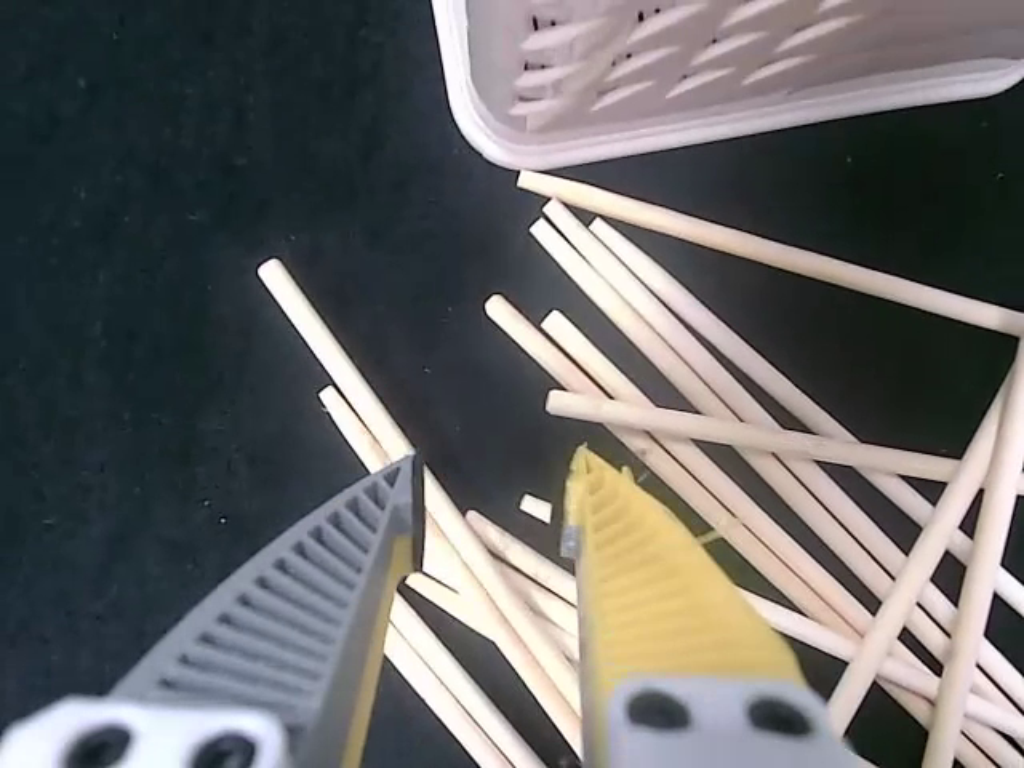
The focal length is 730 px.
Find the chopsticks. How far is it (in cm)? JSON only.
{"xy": [720, 434], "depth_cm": 17.3}
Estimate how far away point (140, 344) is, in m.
0.177
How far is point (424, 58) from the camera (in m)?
0.178
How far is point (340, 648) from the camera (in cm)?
8.7
